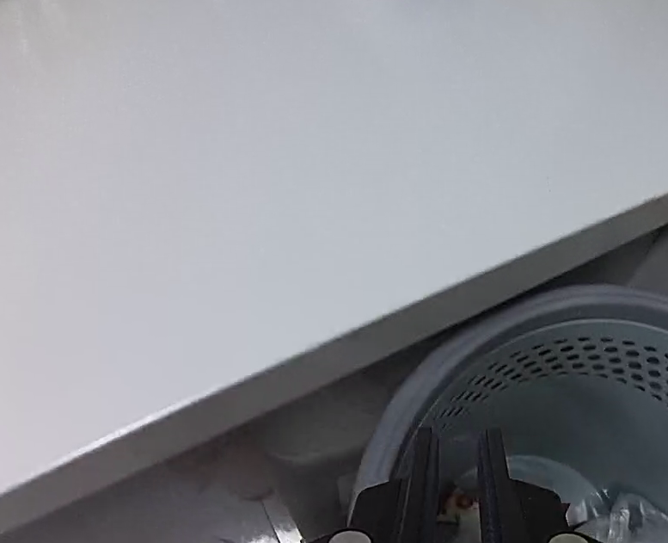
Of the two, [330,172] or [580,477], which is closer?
[330,172]

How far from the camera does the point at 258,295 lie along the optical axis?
19.2 cm

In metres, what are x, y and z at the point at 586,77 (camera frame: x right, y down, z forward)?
(0.135, -0.112, 0.256)

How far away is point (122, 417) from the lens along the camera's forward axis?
0.559ft

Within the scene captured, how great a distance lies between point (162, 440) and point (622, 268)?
275 mm

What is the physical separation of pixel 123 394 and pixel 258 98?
0.510 feet

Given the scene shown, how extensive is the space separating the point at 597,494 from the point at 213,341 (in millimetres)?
392

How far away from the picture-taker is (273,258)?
0.658ft

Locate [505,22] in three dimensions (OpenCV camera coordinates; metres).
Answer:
(0.098, -0.156, 0.288)

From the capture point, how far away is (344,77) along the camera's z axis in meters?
0.26

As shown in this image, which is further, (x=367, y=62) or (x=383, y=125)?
(x=367, y=62)

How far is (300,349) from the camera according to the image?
179 millimetres

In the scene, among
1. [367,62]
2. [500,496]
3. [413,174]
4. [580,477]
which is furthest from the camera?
[580,477]

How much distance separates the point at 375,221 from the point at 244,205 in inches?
2.17

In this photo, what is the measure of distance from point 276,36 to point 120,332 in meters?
0.19

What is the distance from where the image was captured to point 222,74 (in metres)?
0.27

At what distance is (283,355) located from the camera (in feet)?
0.58

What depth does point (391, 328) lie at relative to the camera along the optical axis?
0.19 meters

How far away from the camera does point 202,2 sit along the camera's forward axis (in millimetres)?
326

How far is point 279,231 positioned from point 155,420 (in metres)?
0.09

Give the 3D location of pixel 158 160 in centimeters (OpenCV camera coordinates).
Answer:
(-8.5, -5.2, 23.7)

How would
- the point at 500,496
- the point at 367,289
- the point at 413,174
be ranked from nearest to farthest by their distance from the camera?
the point at 500,496 < the point at 367,289 < the point at 413,174

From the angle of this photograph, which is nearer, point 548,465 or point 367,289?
point 367,289
